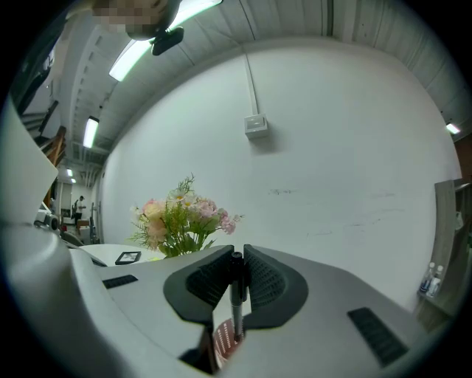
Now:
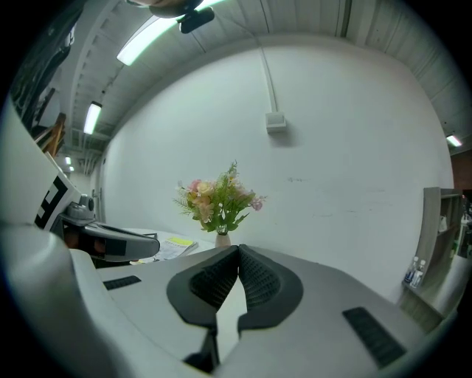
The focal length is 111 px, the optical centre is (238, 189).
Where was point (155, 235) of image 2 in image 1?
[138, 253]
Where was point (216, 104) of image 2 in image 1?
[199, 115]
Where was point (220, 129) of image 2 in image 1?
[200, 140]
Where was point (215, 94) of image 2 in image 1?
[199, 105]
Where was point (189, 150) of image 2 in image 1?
[172, 164]
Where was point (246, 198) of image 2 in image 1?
[211, 221]
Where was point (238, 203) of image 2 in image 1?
[203, 226]
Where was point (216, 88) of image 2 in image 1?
[200, 98]
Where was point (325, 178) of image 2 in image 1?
[320, 187]
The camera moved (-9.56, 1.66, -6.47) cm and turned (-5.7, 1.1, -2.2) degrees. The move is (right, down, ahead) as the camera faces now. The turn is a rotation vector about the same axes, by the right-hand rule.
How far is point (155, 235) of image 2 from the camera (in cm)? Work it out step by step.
Same point in image 1: (138, 253)
Lens distortion: too large to triangulate
Depth ≈ 57.5 cm
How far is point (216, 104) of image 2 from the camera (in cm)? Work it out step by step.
Same point in image 1: (199, 115)
Lens distortion: too large to triangulate
Depth ≈ 60.3 cm
